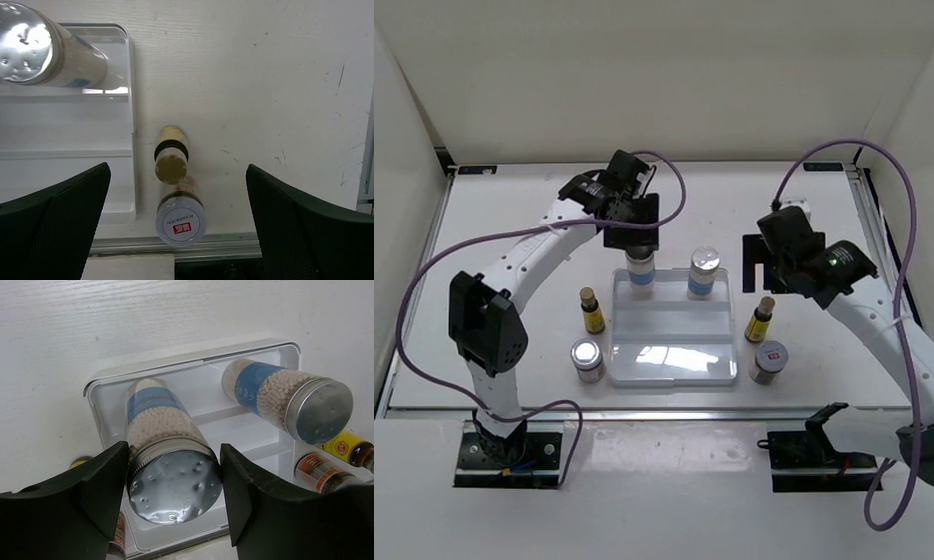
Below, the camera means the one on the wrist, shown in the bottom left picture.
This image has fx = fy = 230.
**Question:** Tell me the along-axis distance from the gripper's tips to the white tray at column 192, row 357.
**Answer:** 15.4 centimeters in the pointing direction.

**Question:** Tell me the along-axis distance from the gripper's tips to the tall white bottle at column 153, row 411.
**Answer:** 3.2 centimeters in the pointing direction.

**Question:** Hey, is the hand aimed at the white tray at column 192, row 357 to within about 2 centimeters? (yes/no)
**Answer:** No

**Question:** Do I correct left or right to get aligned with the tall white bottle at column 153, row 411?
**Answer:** That's left.

